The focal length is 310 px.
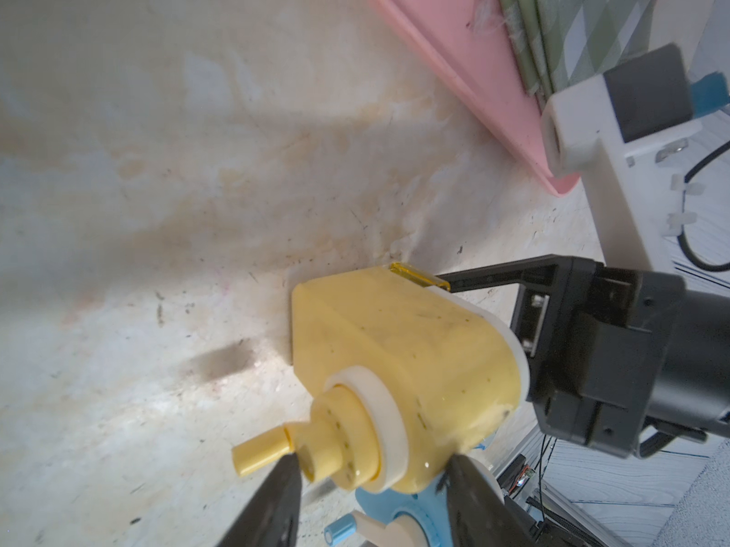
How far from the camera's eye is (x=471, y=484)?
0.075 meters

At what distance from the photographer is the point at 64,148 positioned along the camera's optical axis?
0.075 m

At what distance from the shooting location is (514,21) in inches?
6.03

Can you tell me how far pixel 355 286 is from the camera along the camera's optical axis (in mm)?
132

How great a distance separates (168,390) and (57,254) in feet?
0.184

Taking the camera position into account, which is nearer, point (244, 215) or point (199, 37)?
point (199, 37)

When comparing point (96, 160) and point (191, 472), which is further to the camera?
point (191, 472)

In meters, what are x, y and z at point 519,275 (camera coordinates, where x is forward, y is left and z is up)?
(0.144, -0.072, -0.001)

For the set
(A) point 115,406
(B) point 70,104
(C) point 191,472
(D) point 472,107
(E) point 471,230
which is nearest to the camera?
(B) point 70,104

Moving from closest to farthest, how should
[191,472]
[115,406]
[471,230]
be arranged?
[115,406]
[191,472]
[471,230]

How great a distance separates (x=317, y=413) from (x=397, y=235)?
9.8 centimetres

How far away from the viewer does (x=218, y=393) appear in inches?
4.93

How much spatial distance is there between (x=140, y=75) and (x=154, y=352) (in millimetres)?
79

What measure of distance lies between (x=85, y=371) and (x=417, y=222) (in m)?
0.149

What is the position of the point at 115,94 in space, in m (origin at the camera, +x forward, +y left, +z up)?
(0.078, 0.064, 0.043)

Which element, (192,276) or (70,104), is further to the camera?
(192,276)

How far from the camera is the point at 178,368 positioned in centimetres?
11.1

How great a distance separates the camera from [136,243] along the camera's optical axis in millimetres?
91

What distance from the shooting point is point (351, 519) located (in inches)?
7.75

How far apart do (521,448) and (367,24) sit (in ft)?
1.968

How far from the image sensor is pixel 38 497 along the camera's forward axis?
96mm

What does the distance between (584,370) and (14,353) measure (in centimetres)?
18.0

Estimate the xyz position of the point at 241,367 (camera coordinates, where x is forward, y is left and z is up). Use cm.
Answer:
(12.8, 5.2, -3.7)
